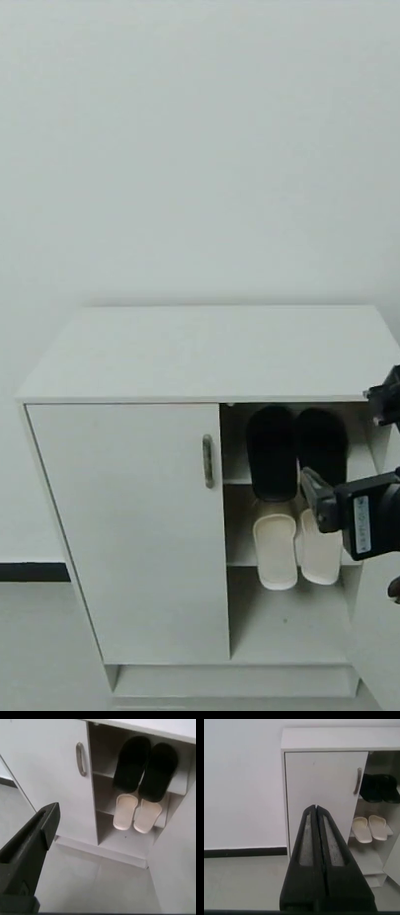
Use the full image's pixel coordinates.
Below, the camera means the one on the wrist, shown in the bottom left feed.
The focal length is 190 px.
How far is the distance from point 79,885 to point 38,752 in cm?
79.7

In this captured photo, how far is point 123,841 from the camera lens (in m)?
1.004

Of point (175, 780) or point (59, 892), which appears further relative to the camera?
point (59, 892)

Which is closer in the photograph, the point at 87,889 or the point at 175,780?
the point at 175,780

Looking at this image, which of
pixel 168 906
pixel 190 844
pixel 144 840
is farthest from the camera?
pixel 144 840

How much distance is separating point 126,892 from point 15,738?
0.906 meters

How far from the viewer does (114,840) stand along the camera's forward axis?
1.010 meters

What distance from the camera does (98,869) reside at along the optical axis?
1.095 meters

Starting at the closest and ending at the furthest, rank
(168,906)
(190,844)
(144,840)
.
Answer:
(190,844) → (168,906) → (144,840)

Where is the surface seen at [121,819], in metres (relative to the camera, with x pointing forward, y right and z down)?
(0.783, 0.101, 0.012)

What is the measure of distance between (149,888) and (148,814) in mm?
489

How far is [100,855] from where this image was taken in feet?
3.683

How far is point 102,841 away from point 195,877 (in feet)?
1.882

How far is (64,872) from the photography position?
110.7 cm

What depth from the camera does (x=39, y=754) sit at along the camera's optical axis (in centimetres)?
51.0

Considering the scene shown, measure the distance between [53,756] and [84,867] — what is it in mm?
761

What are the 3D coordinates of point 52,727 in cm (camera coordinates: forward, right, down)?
(42.5, -10.1, -20.2)

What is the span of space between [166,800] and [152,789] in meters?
0.266

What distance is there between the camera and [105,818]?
105.8 cm

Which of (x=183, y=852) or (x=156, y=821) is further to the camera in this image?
(x=156, y=821)

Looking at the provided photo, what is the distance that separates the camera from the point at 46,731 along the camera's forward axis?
441 mm

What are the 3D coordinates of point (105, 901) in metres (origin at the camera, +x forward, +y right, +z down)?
(1.020, 0.046, 0.471)

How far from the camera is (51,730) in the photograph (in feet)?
1.427
